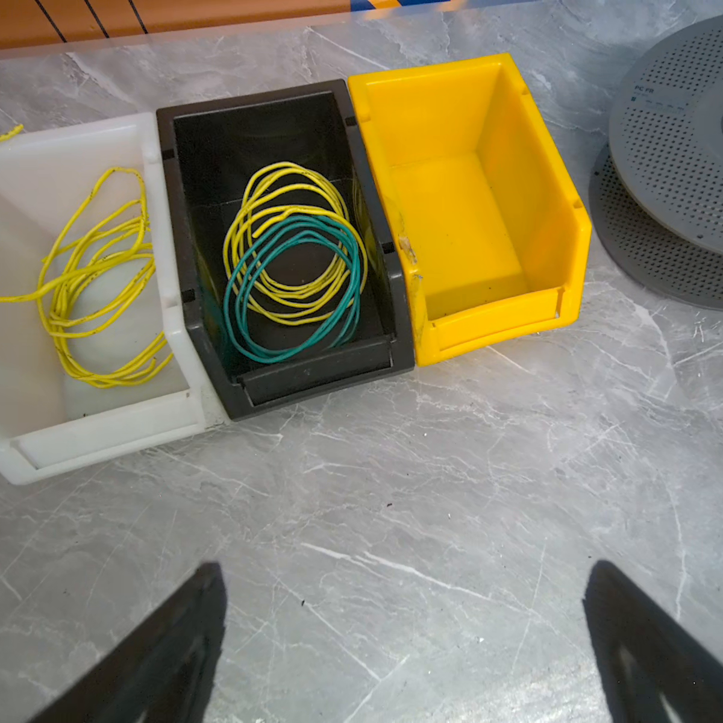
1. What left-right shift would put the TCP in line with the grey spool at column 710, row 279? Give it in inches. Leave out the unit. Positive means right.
9.6
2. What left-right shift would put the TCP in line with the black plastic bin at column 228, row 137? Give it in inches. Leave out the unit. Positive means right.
-4.6
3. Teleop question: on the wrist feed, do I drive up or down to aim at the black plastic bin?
up
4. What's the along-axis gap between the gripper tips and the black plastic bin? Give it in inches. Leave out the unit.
9.6
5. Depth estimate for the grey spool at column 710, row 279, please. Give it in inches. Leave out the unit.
12.7
